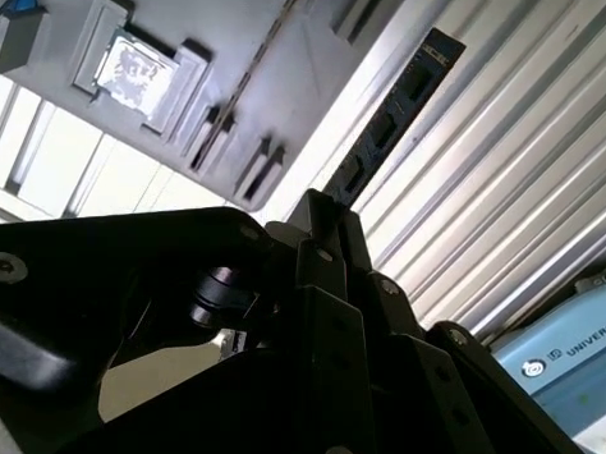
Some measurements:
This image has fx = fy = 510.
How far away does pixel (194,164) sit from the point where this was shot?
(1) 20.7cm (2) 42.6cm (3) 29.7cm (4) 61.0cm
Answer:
(3) 29.7cm
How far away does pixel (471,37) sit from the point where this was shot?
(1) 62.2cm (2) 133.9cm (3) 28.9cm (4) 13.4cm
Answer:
(3) 28.9cm
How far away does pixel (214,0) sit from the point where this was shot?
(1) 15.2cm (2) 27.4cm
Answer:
(2) 27.4cm
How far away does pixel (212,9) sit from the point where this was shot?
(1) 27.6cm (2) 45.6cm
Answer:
(1) 27.6cm
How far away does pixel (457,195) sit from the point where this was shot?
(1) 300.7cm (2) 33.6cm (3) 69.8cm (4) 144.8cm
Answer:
(2) 33.6cm
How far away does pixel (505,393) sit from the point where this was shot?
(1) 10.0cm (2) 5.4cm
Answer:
(1) 10.0cm
